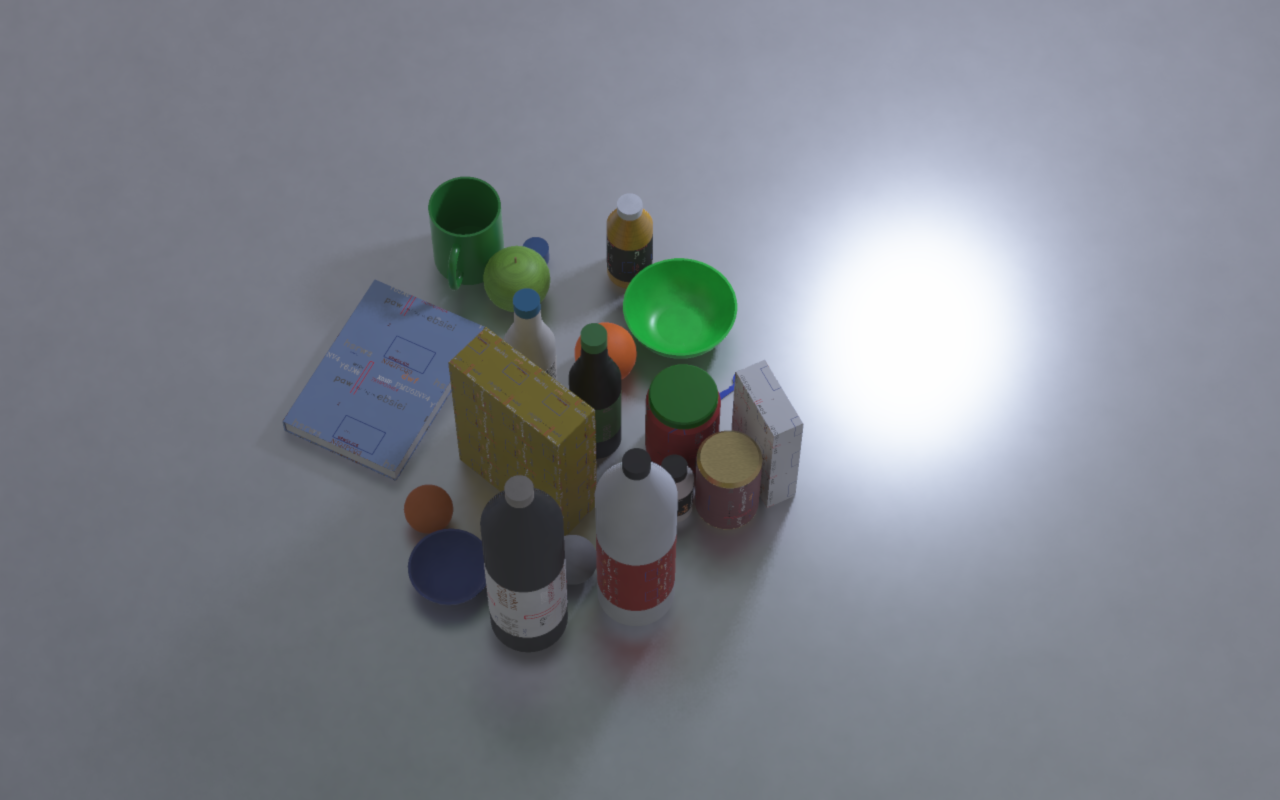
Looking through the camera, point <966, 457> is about 3.08 m away.
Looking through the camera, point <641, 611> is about 2.93 m away.
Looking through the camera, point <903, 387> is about 3.12 m away.
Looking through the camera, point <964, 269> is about 3.21 m away.
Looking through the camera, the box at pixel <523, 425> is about 2.85 m away.
